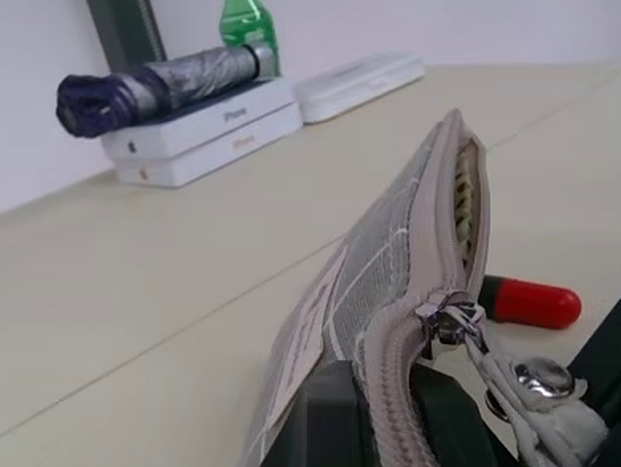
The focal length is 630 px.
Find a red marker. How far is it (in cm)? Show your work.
Location: (510, 300)
Endpoints: (527, 324), (533, 283)
Apparent size = √((533 - 527)² + (324 - 283)²) = 41 px
True size ≈ 1.7 cm
Depth = focal length · true size / apparent size = 630 · 1.7 / 41 = 26.1 cm
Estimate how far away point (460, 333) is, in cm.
8.9
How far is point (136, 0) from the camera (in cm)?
79.4
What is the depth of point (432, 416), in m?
0.073
